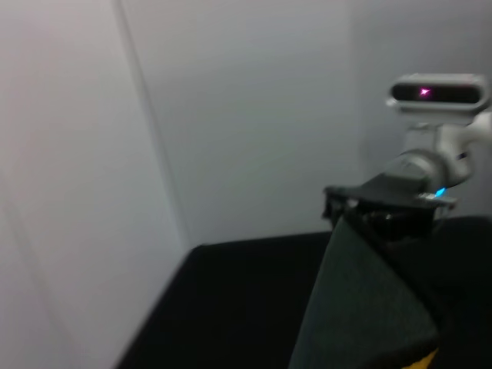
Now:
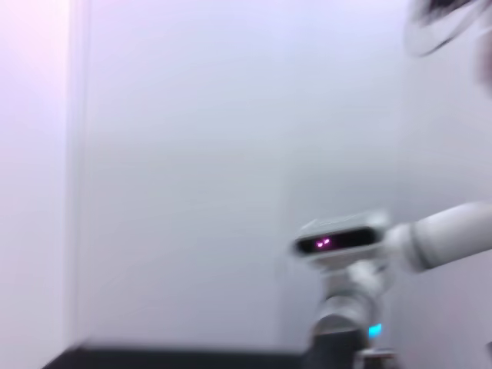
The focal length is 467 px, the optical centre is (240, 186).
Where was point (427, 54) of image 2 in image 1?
out of view
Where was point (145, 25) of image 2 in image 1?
out of view
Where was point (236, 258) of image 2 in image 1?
[322, 166]
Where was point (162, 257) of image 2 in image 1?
[253, 177]
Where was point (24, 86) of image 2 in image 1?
[88, 61]
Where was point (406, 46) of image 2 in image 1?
out of view
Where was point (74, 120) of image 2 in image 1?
[138, 71]
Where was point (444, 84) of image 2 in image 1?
out of view
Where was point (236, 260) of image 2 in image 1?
[323, 168]
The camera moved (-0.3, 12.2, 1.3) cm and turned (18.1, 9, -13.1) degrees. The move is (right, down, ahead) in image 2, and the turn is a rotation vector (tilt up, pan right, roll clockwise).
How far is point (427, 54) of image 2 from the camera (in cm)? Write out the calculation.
In image 1: out of view, so can't triangulate
Depth: about 74.6 cm
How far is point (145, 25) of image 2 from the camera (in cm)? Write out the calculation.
In image 1: out of view, so can't triangulate
Depth: about 80.3 cm
